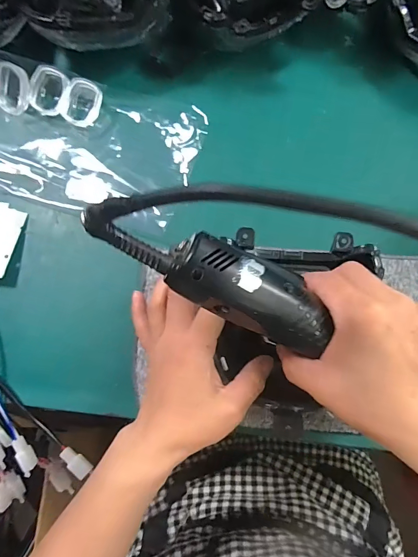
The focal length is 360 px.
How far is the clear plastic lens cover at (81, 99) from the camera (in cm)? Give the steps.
Endpoints: (81, 77), (81, 128)
Physical size ≈ 5.0 cm
Size in pixels = 128 − 77 = 51 px
Depth = focal length × physical size / size in pixels = 360 × 5.0 / 51 = 35.3 cm
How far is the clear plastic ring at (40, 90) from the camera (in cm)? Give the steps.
Endpoints: (49, 66), (49, 116)
Physical size ≈ 4.9 cm
Size in pixels = 116 − 66 = 50 px
Depth = focal length × physical size / size in pixels = 360 × 4.9 / 50 = 35.3 cm
